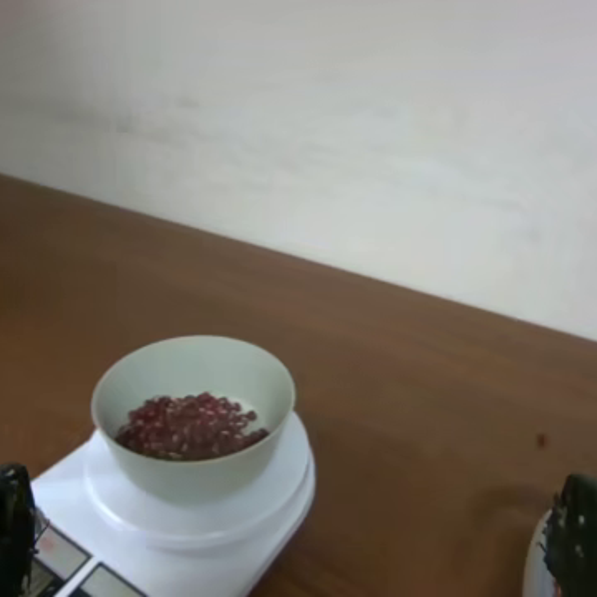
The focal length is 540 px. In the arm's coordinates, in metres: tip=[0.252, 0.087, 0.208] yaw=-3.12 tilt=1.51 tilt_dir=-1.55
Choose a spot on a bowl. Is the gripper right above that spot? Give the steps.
Bowl: at (189, 365)
Going straight down, the gripper lands: below the picture
Offset right in the picture ≈ -0.073 m
Offset up in the picture ≈ 0.245 m
Picture right, in the arm's axes = (cos(yaw), sin(yaw)) = (cos(-3.12), sin(-3.12)) = (-1.000, -0.022)
Picture up, in the arm's axes = (-sin(yaw), cos(yaw)) = (0.022, -1.000)
Move = offset right × picture right + offset up × picture up = -0.073 × (-1.000, -0.022) + 0.245 × (0.022, -1.000) = (0.078, -0.243) m
Target = tip + move = (0.252, 0.087) + (0.078, -0.243) = (0.330, -0.156) m
Length of the move = √(0.078² + (-0.243)²) = 0.255 m
Lined up (within 0.02 m)? 0.255 ≥ 0.02, so no
